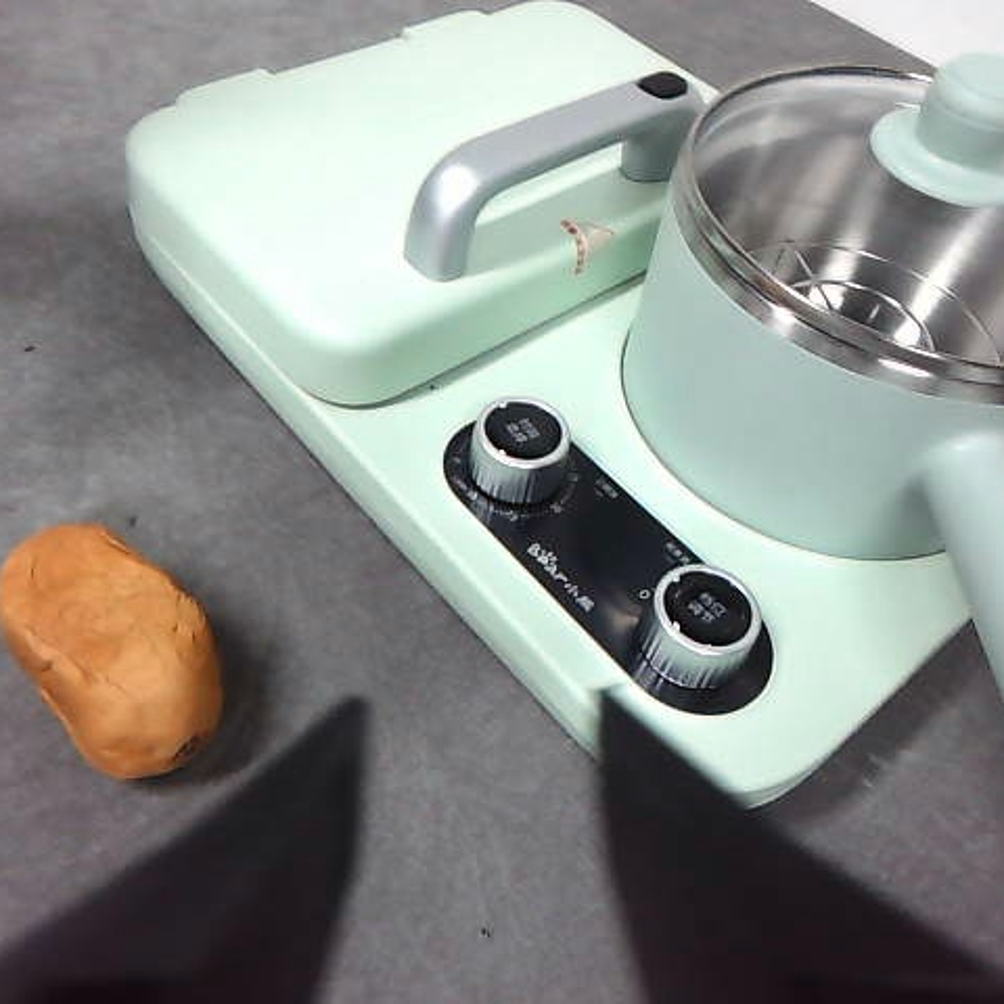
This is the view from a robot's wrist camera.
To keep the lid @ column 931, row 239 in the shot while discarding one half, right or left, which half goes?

left

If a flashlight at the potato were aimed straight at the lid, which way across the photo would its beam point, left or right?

right

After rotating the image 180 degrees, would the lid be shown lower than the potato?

yes

